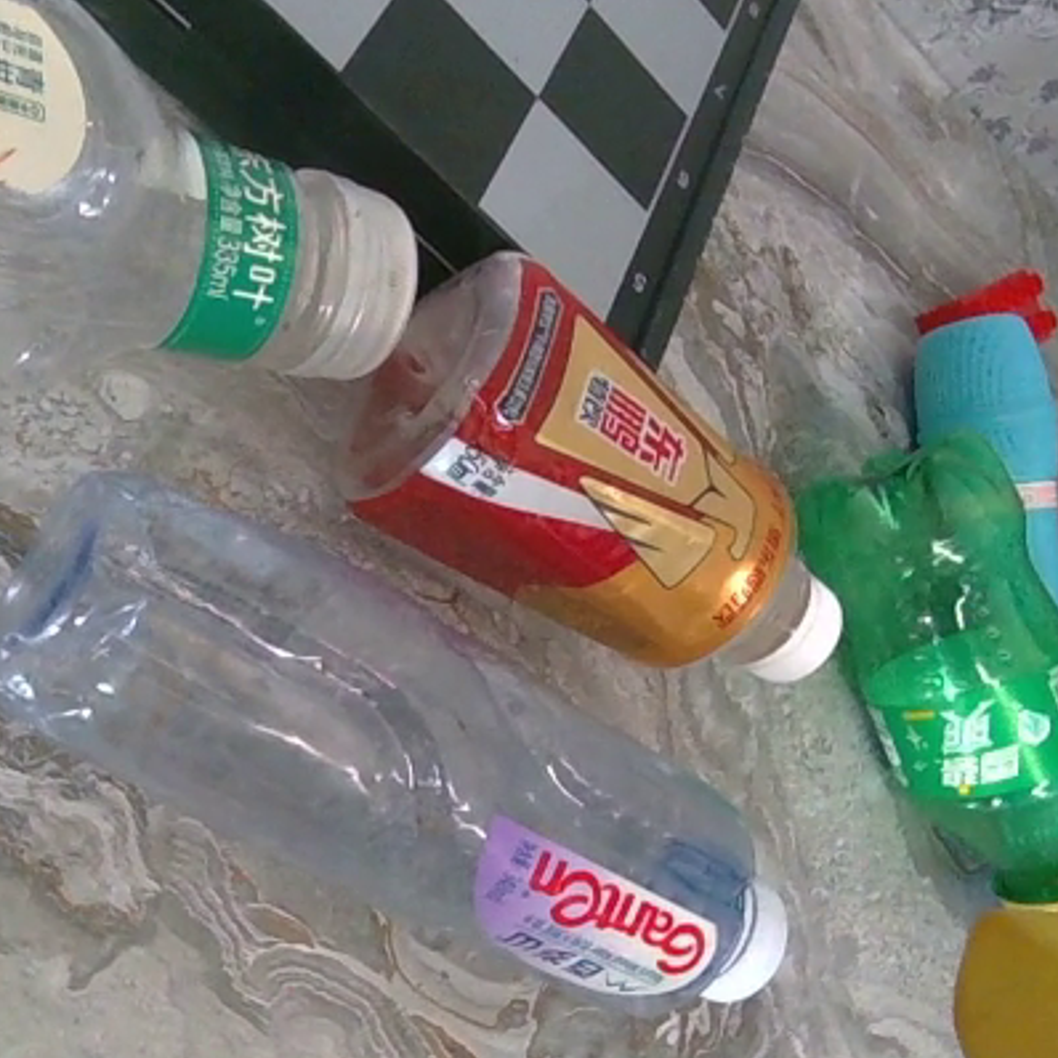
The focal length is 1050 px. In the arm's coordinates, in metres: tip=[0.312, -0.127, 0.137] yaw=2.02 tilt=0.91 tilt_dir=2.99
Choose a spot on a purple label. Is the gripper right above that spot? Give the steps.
Purple label: at (575, 921)
Going straight down, the gripper lands at: (39, 916)
Offset right in the picture ≈ 0.085 m
Offset up in the picture ≈ 0.000 m
Picture right, in the arm's axes = (cos(yaw), sin(yaw)) = (cos(2.02), sin(2.02)) = (-0.434, 0.901)
Picture up, in the arm's axes = (-sin(yaw), cos(yaw)) = (-0.901, -0.434)
Move = offset right * picture right + offset up * picture up = 0.085 * (-0.434, 0.901) + 0.000 * (-0.901, -0.434) = (-0.037, 0.077) m
Goal = tip + move = (0.312, -0.127) + (-0.037, 0.077) = (0.275, -0.050) m
Distance to move = sqrt((-0.037)^2 + 0.077^2) = 0.085 m
Lined up (within 0.02 m)? 0.085 >= 0.02, so no
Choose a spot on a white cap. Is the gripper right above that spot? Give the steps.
White cap: at (758, 955)
Going straight down, the gripper lands at: (39, 916)
Offset right in the picture ≈ 0.146 m
Offset up in the picture ≈ -0.010 m
Picture right, in the arm's axes = (cos(yaw), sin(yaw)) = (cos(2.02), sin(2.02)) = (-0.434, 0.901)
Picture up, in the arm's axes = (-sin(yaw), cos(yaw)) = (-0.901, -0.434)
Move = offset right * picture right + offset up * picture up = 0.146 * (-0.434, 0.901) + (-0.010) * (-0.901, -0.434) = (-0.054, 0.136) m
Goal = tip + move = (0.312, -0.127) + (-0.054, 0.136) = (0.258, 0.009) m
Distance to move = sqrt((-0.054)^2 + 0.136^2) = 0.146 m
Lined up (within 0.02 m)? 0.146 >= 0.02, so no
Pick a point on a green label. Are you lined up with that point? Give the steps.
Green label: at (251, 251)
Going straight down, the gripper lands at: (39, 916)
Offset right in the picture ≈ 0.012 m
Offset up in the picture ≈ 0.116 m
Picture right, in the arm's axes = (cos(yaw), sin(yaw)) = (cos(2.02), sin(2.02)) = (-0.434, 0.901)
Picture up, in the arm's axes = (-sin(yaw), cos(yaw)) = (-0.901, -0.434)
Move = offset right * picture right + offset up * picture up = 0.012 * (-0.434, 0.901) + 0.116 * (-0.901, -0.434) = (-0.110, -0.040) m
Goal = tip + move = (0.312, -0.127) + (-0.110, -0.040) = (0.202, -0.167) m
Distance to move = sqrt((-0.110)^2 + (-0.040)^2) = 0.117 m
Lined up (within 0.02 m)? 0.117 >= 0.02, so no
